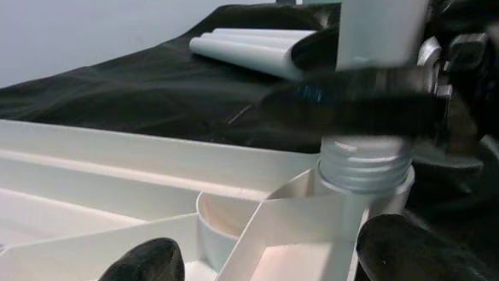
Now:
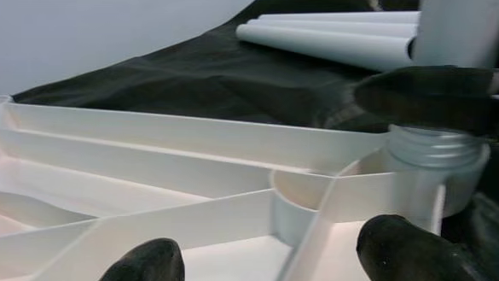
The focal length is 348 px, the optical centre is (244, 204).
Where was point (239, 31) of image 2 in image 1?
[191, 43]
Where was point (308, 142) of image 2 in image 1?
[242, 162]
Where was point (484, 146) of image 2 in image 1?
[410, 169]
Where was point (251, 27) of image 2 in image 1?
[203, 41]
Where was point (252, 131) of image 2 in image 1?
[187, 150]
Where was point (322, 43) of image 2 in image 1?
[270, 60]
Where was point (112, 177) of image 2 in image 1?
[39, 196]
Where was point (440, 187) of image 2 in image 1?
[367, 212]
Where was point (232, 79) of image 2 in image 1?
[179, 93]
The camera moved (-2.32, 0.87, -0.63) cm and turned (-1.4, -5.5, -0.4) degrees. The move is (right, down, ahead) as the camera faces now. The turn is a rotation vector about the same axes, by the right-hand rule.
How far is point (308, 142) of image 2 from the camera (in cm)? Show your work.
Match in image 1: (242, 162)
Lens distortion: small
Corrected for the turn = (242, 162) rotated by (1.4, 5.5, 0.4) degrees = (276, 153)
Shift in x = 276 − 308 = -32 px
Pixels from centre = 276 − 244 = 32 px
Depth = (focal length × move right − pixels from centre × move ahead) / shift = (348 × (-2.32) − 32 × (-0.63)) / (-32) = (-807.36 − (-20.16)) / (-32) = -787.2 / (-32) = 24.6 cm
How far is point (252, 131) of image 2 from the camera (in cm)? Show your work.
Match in image 1: (187, 150)
Lens distortion: small
Corrected for the turn = (187, 150) rotated by (1.4, 5.5, 0.4) degrees = (221, 142)
Shift in x = 221 − 252 = -31 px
Pixels from centre = 221 − 244 = -23 px
Depth = (focal length × move right − pixels from centre × move ahead) / shift = (348 × (-2.32) − (-23) × (-0.63)) / (-31) = (-807.36 − 14.49) / (-31) = -821.85 / (-31) = 26.5 cm
